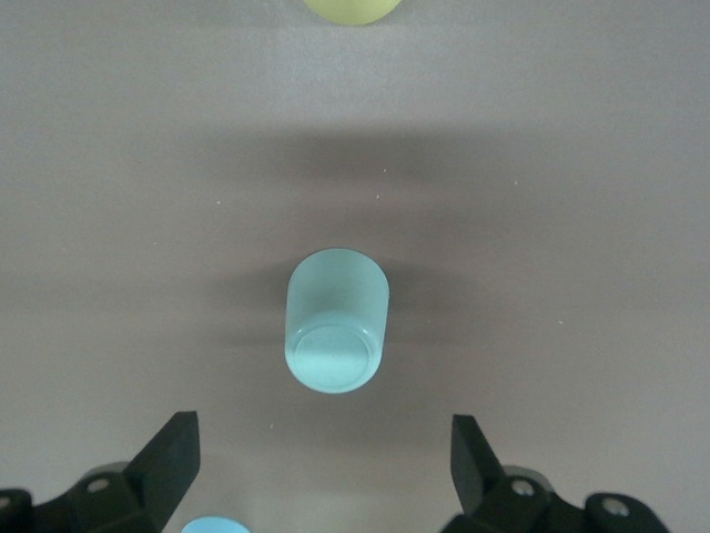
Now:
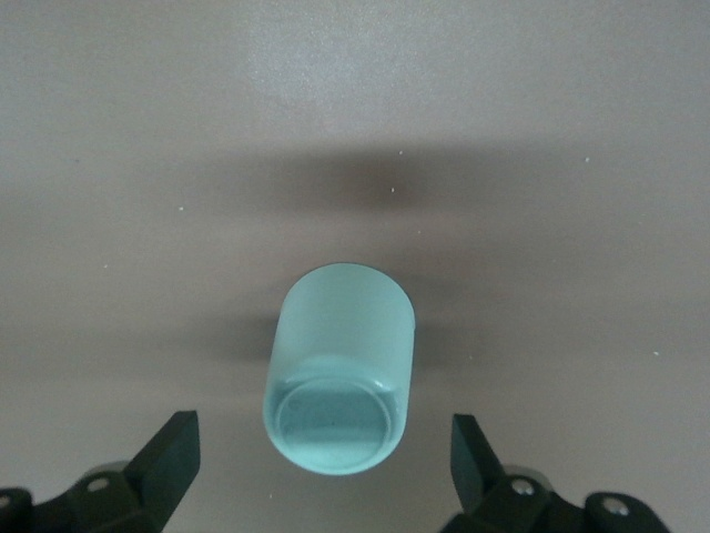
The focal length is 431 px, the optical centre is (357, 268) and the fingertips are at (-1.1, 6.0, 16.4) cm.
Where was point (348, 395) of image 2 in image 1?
[343, 337]
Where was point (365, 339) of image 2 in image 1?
[355, 302]
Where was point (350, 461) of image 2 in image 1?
[342, 382]
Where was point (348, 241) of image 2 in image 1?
[343, 231]
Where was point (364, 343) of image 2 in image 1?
[354, 305]
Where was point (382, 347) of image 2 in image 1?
[366, 308]
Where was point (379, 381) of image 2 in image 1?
[365, 329]
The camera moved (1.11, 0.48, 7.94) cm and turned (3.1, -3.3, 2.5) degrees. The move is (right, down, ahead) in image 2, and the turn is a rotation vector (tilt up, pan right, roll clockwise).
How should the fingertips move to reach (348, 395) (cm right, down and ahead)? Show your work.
In image 1: (343, 337)
Lens distortion: small
Corrected for the turn = (343, 337) rotated by (-3.1, 3.3, -2.5) degrees = (371, 361)
Parallax in y = 361 − 395 = -34 px
Pixels from centre = 361 − 268 = 93 px
Depth = (focal length × move down − pixels from centre × move ahead) ÷ parallax = (431 × 0.48 − 93 × 7.94) ÷ (-34) = (206.88 − 738.42) ÷ (-34) = -531.54 ÷ (-34) = 15.6 cm
Right of the camera = (x − centre x) × depth ÷ focal length = (348 − 357) × 15.6 ÷ 431 = -0.3 cm
Down from the camera = (y − centre y) × depth ÷ focal length = (395 − 268) × 15.6 ÷ 431 = 4.6 cm
From the fingertips = (right, down, depth) − fingertips = (-0.3, 4.6, 15.6) − (-1.1, 6.0, 16.4) = (0.8, -1.4, -0.8) cm
Between the fingers? maybe
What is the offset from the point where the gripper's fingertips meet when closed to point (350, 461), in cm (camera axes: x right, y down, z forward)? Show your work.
In image 1: (342, 382)
Lens distortion: small
Corrected for the turn = (342, 382) rotated by (-3.1, 3.3, -2.5) degrees = (372, 407)
Parallax in y = 407 − 461 = -54 px
Pixels from centre = 407 − 268 = 139 px
Depth = (focal length × move down − pixels from centre × move ahead) ÷ parallax = (431 × 0.48 − 139 × 7.94) ÷ (-54) = (206.88 − 1103.66) ÷ (-54) = -896.78 ÷ (-54) = 16.6 cm
Right of the camera = (x − centre x) × depth ÷ focal length = (350 − 357) × 16.6 ÷ 431 = -0.3 cm
Down from the camera = (y − centre y) × depth ÷ focal length = (461 − 268) × 16.6 ÷ 431 = 7.4 cm
From the fingertips = (right, down, depth) − fingertips = (-0.3, 7.4, 16.6) − (-1.1, 6.0, 16.4) = (0.8, 1.4, 0.2) cm
Between the fingers? maybe
